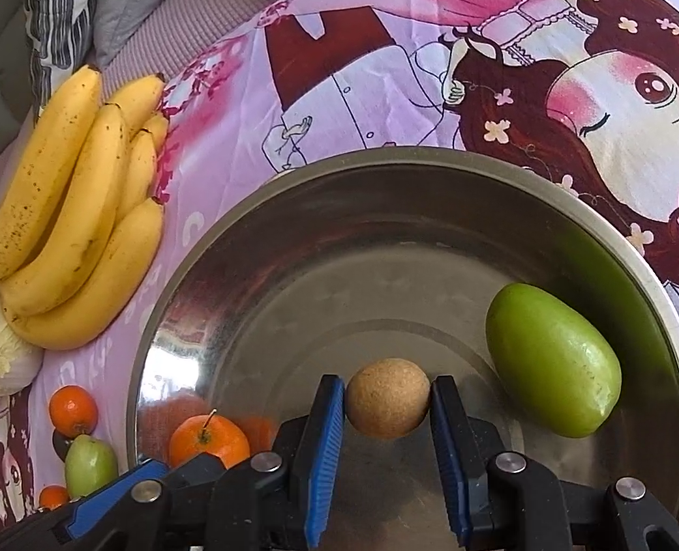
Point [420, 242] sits 6.5 in from the camera.
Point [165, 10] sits 14.8 in from the camera.
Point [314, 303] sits 7.1 in from the camera.
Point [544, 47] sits 6.4 in from the camera.
